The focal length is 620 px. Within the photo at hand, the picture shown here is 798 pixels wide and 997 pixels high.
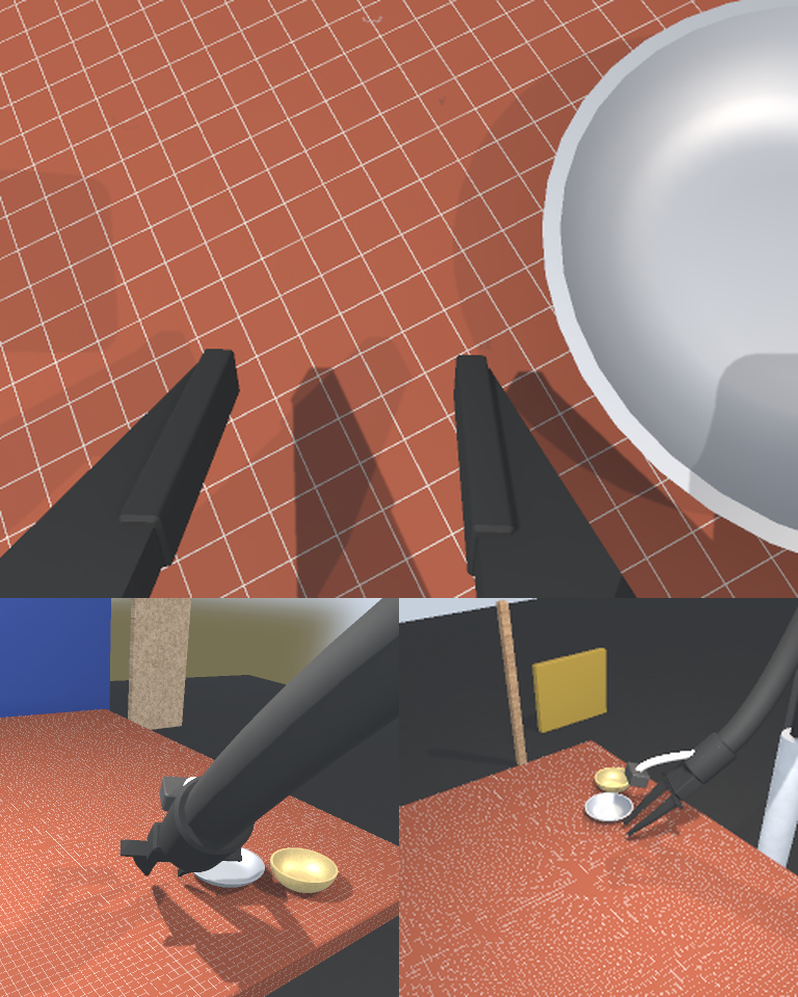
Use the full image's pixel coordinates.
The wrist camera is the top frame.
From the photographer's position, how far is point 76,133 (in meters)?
0.14

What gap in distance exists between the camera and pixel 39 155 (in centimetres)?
14.0

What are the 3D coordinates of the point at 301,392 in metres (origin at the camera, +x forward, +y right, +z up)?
(0.119, -0.019, -0.018)

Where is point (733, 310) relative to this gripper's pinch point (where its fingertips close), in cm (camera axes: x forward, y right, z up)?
(1.4, 7.0, 1.0)

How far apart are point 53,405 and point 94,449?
0.042ft

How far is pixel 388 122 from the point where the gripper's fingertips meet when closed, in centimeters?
6.3

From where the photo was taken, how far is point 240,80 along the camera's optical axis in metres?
0.14

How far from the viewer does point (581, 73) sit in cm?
13.5

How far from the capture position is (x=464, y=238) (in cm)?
12.6

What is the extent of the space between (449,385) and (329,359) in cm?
2.4

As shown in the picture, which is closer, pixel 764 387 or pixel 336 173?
pixel 764 387

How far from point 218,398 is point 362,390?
34 mm

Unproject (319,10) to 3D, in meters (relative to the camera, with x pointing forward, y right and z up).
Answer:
(0.146, -0.019, 0.068)

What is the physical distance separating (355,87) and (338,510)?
9.0 centimetres

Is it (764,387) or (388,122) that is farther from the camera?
(388,122)

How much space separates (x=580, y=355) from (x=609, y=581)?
0.131 feet

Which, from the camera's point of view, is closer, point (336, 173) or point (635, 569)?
point (635, 569)

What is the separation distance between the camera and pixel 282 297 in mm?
125

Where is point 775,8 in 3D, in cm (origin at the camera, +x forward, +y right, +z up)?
(11.4, 7.0, 5.4)

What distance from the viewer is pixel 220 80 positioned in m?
0.14

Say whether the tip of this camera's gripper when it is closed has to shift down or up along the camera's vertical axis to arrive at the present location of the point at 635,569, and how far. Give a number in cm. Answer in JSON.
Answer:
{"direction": "down", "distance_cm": 3.4}

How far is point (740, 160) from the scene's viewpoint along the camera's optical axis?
122 mm

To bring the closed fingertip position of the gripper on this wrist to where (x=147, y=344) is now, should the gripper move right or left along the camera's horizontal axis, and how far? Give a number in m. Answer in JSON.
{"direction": "left", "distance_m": 0.042}

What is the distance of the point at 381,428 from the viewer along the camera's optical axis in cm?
11.6

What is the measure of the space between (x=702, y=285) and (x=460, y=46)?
2.91 inches
